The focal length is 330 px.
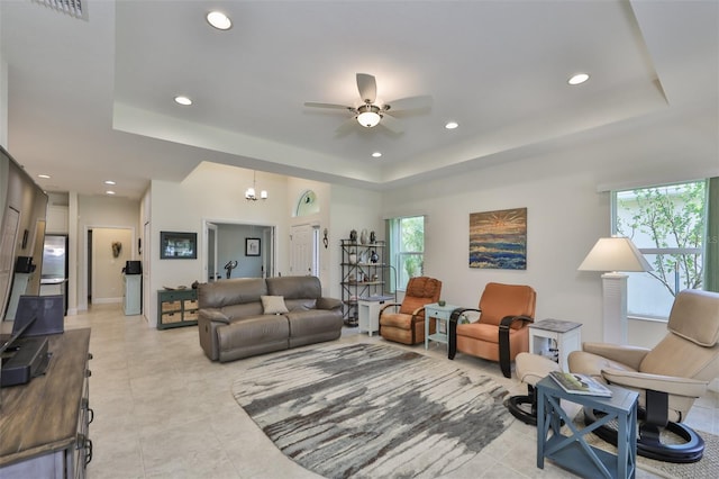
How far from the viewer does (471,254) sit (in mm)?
5230

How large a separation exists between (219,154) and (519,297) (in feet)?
13.9

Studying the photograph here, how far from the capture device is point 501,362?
11.8ft

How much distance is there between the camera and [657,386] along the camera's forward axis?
2.08 m

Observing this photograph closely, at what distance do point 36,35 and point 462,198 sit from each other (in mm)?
5033

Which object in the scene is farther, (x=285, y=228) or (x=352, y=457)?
(x=285, y=228)

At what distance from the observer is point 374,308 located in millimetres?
5465

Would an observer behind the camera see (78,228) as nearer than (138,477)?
No

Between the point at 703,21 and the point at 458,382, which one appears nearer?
the point at 703,21

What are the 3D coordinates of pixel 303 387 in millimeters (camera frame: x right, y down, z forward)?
(-558, 1482, 3289)

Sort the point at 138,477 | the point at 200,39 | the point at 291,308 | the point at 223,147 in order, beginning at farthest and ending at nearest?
1. the point at 291,308
2. the point at 223,147
3. the point at 200,39
4. the point at 138,477

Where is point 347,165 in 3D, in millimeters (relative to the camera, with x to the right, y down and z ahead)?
(-205, -1276, 5684)

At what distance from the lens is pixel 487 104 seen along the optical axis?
11.6 ft

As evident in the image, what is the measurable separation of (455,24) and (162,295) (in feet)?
19.6

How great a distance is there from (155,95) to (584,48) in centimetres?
389

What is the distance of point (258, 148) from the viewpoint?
4.55 meters

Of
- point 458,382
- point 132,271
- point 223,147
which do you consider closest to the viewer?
point 458,382

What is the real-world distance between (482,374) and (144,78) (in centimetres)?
452

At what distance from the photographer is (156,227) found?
6.05 meters

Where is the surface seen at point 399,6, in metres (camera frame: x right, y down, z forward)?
(0.26, -1.52, 2.14)

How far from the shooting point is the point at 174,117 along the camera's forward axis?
3.85m

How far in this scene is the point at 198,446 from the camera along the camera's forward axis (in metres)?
2.31

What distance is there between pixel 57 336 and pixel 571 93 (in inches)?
186
